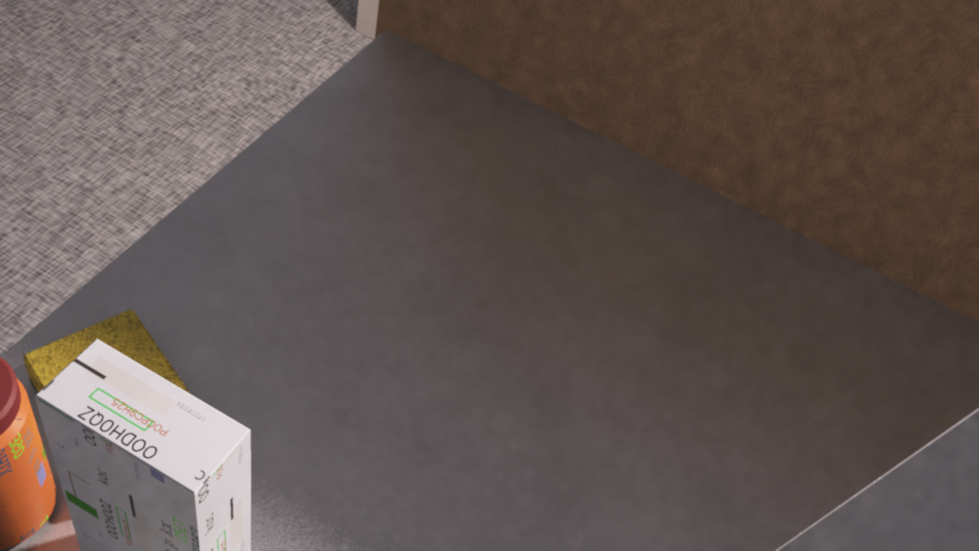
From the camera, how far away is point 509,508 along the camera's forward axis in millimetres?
647

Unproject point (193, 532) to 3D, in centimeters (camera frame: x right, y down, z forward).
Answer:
(-13.5, 11.7, 45.0)

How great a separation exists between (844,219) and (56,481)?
0.635 m

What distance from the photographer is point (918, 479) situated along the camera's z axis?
0.163 meters

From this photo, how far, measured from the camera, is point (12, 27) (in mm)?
2259

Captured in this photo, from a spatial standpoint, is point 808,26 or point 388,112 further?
point 388,112

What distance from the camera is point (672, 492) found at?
67.7 cm

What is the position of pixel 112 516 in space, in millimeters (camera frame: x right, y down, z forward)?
(-186, 119, 491)

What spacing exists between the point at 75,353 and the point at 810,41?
0.570 m

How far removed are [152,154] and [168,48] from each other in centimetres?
35.8

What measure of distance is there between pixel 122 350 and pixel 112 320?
0.026 meters

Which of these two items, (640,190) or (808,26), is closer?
(808,26)

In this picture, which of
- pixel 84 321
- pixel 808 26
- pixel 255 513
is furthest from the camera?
pixel 808 26

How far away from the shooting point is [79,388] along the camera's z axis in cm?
44.2

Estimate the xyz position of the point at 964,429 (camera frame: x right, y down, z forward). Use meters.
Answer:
(0.075, 0.024, 0.156)

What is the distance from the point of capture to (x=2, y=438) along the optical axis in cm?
50.2

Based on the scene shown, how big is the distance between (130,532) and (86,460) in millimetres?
56

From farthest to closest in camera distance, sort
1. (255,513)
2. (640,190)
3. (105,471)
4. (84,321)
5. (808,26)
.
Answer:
(640,190), (808,26), (84,321), (255,513), (105,471)

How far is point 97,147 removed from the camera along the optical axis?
2068 mm

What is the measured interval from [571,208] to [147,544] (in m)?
0.462

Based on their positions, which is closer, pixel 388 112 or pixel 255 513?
pixel 255 513

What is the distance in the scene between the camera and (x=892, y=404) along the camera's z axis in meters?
0.763

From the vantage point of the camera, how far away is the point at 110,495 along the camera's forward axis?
47.2 centimetres
